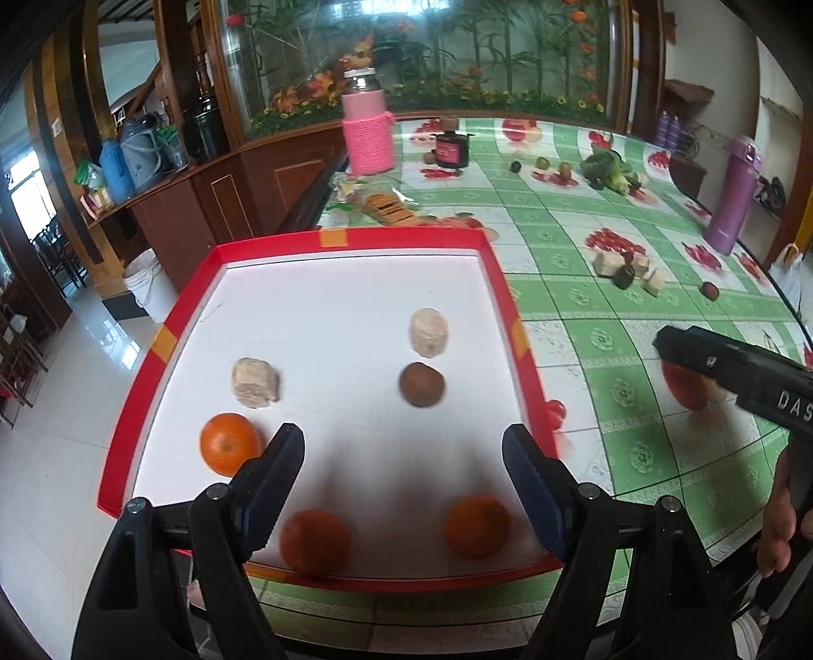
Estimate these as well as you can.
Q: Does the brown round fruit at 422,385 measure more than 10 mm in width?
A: yes
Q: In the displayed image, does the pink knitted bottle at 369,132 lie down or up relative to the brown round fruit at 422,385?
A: up
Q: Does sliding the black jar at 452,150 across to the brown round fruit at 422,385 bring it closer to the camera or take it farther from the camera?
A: closer
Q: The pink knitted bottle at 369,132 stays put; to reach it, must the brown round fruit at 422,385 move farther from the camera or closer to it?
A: farther
